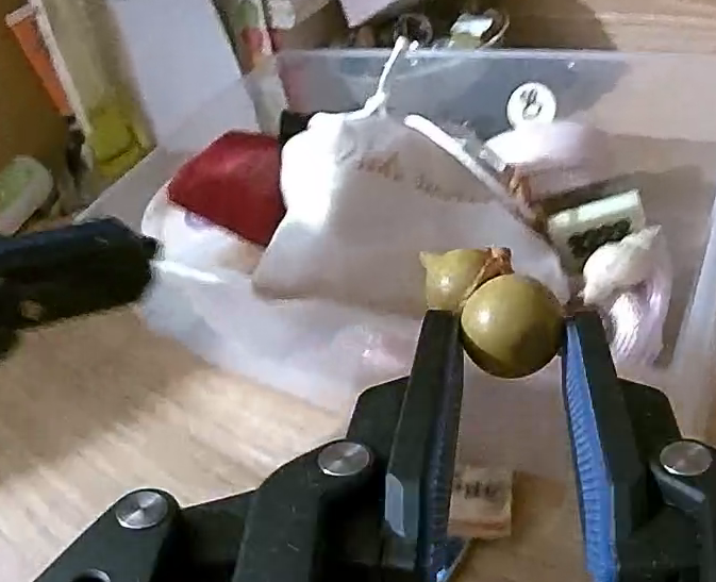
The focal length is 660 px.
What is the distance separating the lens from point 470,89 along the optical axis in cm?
29.9

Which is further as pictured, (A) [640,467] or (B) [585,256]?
(B) [585,256]

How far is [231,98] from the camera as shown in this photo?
0.34 m

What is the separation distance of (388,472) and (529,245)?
0.14 m

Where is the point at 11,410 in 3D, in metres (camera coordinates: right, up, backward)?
(-0.190, -0.071, -0.319)

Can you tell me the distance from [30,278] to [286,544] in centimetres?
12.4

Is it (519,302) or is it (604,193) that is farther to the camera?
(604,193)

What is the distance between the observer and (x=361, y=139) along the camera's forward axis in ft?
0.65

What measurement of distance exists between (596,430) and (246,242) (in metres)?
0.18

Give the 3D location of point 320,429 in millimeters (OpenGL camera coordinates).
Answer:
(-16, -54, -254)

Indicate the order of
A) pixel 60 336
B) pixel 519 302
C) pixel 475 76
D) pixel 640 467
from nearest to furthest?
pixel 640 467, pixel 519 302, pixel 475 76, pixel 60 336

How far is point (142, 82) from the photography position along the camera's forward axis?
452mm

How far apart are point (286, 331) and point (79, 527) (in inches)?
5.39

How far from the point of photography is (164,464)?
10.43 inches

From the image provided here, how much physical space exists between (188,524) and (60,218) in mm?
431

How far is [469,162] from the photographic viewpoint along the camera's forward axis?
0.684 feet

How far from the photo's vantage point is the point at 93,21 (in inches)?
16.65

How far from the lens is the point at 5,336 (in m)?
0.15

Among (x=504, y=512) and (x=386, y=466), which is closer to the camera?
(x=386, y=466)

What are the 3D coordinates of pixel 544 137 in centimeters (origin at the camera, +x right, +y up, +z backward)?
(7.1, 5.9, -24.1)

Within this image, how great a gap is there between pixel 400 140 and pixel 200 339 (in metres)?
0.14

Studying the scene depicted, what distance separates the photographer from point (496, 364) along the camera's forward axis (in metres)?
0.11

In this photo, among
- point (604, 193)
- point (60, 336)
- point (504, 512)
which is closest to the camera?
point (504, 512)
